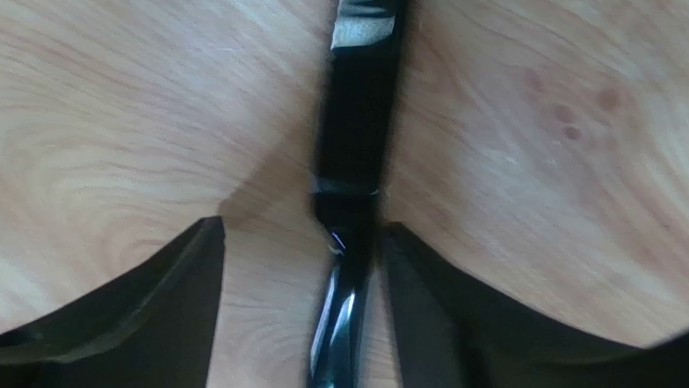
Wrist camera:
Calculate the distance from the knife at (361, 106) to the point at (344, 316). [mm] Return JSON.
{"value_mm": 58}

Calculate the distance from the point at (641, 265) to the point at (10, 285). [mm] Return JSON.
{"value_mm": 177}

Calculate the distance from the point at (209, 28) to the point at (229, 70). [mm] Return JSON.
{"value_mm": 11}

